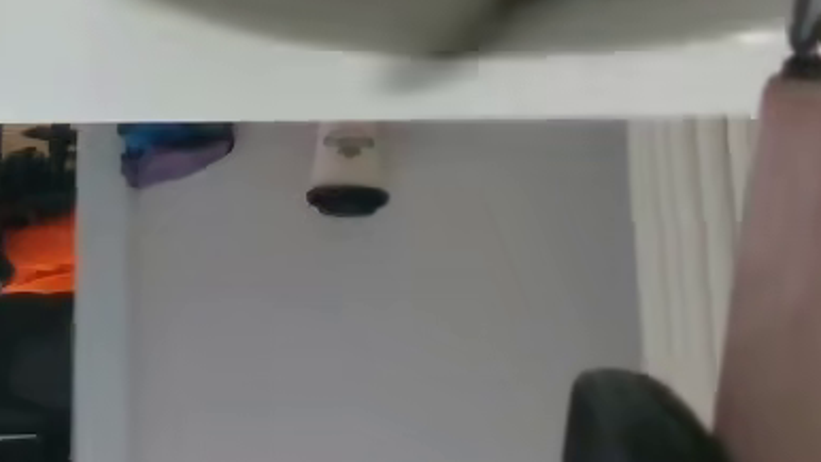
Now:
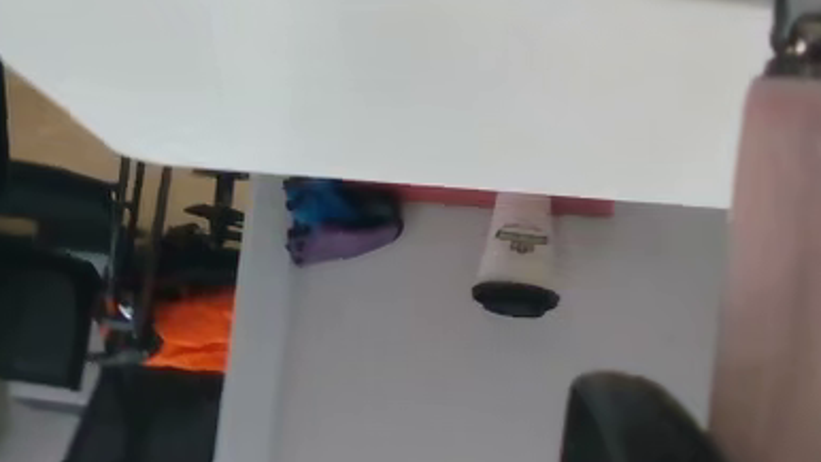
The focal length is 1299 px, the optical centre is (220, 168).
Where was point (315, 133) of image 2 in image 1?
[112, 79]
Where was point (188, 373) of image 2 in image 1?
[43, 297]
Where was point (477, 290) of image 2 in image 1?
[311, 194]
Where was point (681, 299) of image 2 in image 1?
[503, 180]
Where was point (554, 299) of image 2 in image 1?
[384, 196]
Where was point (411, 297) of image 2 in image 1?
[249, 206]
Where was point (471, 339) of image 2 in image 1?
[310, 241]
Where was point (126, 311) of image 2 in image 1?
out of view
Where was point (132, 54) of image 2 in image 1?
out of view
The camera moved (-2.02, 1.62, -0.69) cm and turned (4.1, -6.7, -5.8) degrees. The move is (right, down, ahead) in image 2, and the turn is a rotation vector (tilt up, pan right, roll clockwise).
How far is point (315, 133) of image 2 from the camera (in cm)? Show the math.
Match in image 1: (112, 79)
Lens distortion: small
With the camera's turn undone = (112, 79) rotated by (-4.1, 6.7, 5.8) degrees = (269, 169)
Shift in x = 269 − 315 = -46 px
Pixels from centre = 269 − 220 = 49 px
Depth = (focal length × move right − pixels from centre × move ahead) ÷ shift = (1299 × (-2.02) − 49 × (-0.69)) ÷ (-46) = (-2623.98 − (-33.81)) ÷ (-46) = -2590.17 ÷ (-46) = 56.3 cm
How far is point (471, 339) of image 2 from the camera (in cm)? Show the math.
Match in image 1: (310, 241)
Lens distortion: small
With the camera's turn undone = (310, 241) rotated by (-4.1, 6.7, 5.8) degrees = (453, 353)
Shift in x = 453 − 471 = -18 px
Pixels from centre = 453 − 220 = 233 px
Depth = (focal length × move right − pixels from centre × move ahead) ÷ shift = (1299 × (-2.02) − 233 × (-0.69)) ÷ (-18) = (-2623.98 − (-160.77)) ÷ (-18) = -2463.21 ÷ (-18) = 136.8 cm
